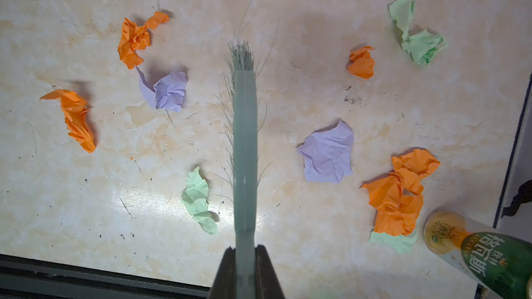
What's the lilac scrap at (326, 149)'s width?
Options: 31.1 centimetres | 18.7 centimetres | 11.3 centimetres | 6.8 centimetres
6.8 centimetres
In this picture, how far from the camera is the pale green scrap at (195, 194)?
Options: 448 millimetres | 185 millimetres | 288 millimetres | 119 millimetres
288 millimetres
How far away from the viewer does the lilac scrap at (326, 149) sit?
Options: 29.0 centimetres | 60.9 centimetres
29.0 centimetres
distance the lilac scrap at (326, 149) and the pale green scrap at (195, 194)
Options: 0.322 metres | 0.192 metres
0.192 metres
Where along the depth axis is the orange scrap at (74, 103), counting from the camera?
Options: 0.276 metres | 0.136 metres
0.276 metres
